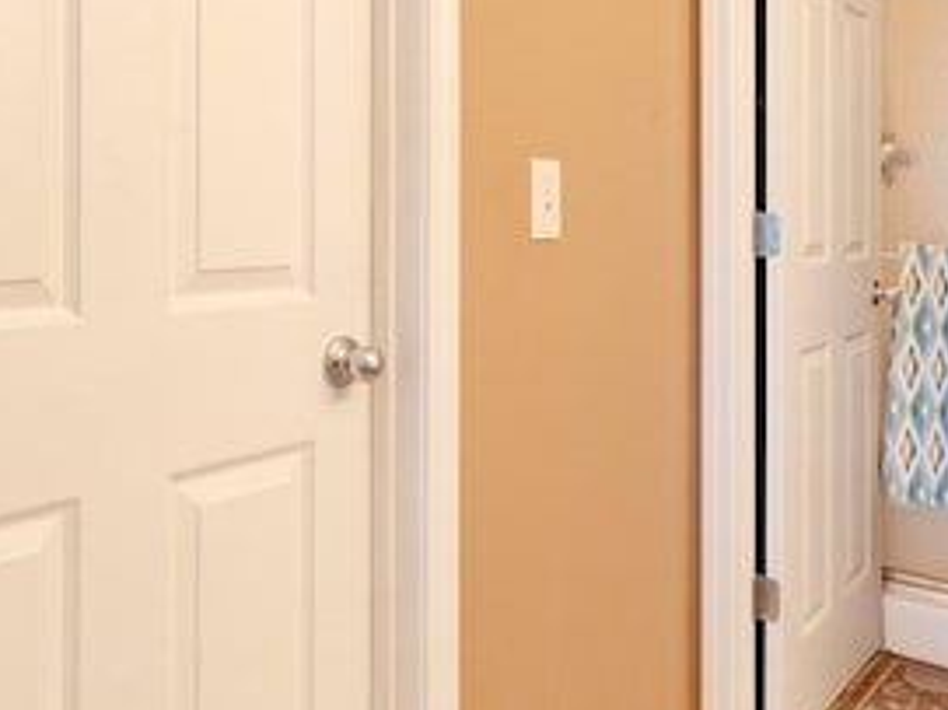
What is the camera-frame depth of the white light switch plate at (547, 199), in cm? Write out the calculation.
Edges: (546, 158), (546, 241)
Real size across the line of sight ≈ 12.4 cm
Size in pixels = 241 - 158 = 83 px
Focal length ≈ 1020 px
Depth = focal length × real size / size in pixels = 1020 × 12.4 / 83 = 152.4 cm
